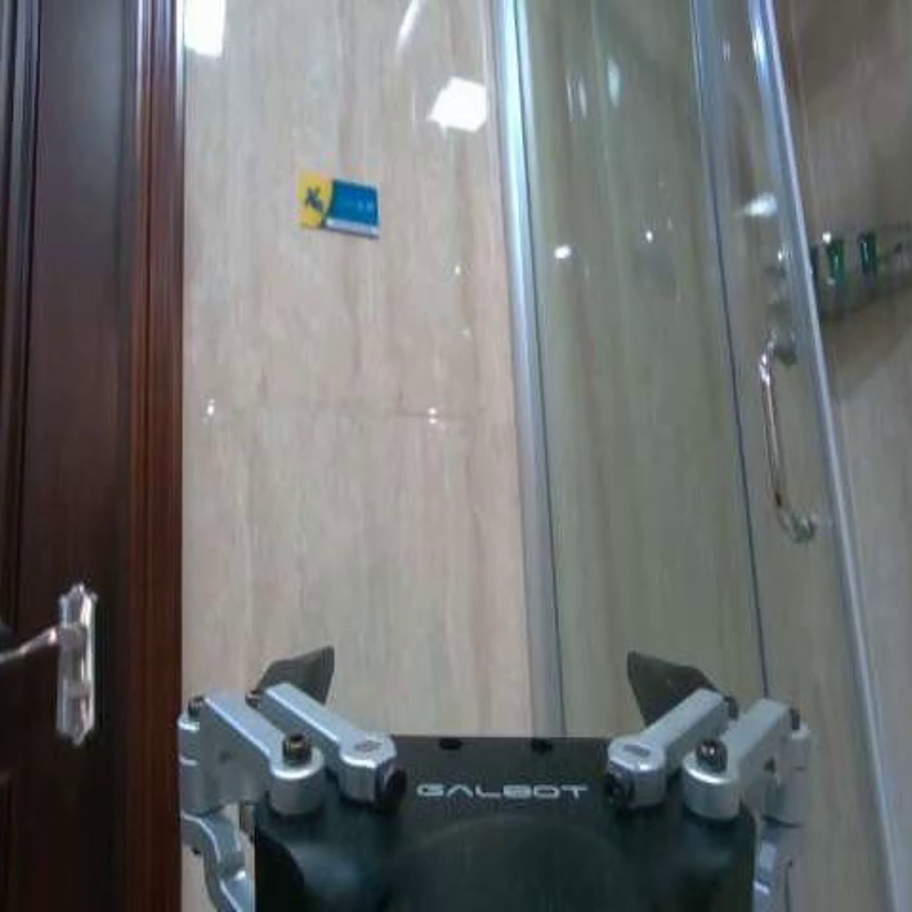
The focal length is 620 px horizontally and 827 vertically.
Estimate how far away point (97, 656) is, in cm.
77.8
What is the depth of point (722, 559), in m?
0.662
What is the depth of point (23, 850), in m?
0.725
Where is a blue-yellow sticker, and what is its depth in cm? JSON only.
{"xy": [335, 204], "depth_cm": 89.0}
